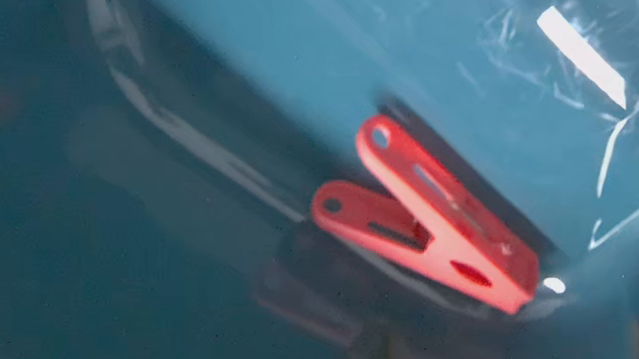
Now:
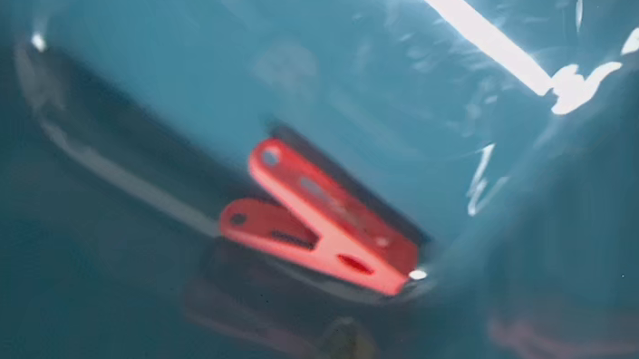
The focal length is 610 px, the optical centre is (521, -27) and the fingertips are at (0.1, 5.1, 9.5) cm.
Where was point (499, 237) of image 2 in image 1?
out of view
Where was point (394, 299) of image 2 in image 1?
[512, 317]
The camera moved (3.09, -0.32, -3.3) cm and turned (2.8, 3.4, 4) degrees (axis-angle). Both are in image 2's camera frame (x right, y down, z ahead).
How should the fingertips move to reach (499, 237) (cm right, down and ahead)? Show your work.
Match in image 1: out of view, so can't triangulate
Depth by eye ≈ 16.8 cm
Right of the camera ≈ -0.6 cm
Down from the camera ≈ 6.8 cm
Offset = (right, down, depth) − fingertips = (-0.6, 6.8, 16.8) − (0.1, 5.1, 9.5) = (-0.7, 1.7, 7.3) cm
Between the fingers? no
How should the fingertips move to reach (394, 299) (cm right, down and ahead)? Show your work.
Match in image 1: (512, 317)
Lens distortion: small
Without the rotation = (512, 317) rotated by (-2.8, -3.4, -4) degrees = (501, 359)
Disparity in x = 501 − 394 = 107 px
Pixels from centre = 501 − 521 = -20 px
Depth = (focal length × move right − pixels from centre × move ahead) ÷ disparity = (610 × 3.09 − (-20) × (-3.3)) ÷ 107 = (1884.9 − 66) ÷ 107 = 1818.9 ÷ 107 = 17.0 cm
Right of the camera ≈ -3.5 cm
Down from the camera ≈ 8.4 cm
Offset = (right, down, depth) − fingertips = (-3.5, 8.4, 17.0) − (0.1, 5.1, 9.5) = (-3.6, 3.3, 7.5) cm
Between the fingers? no
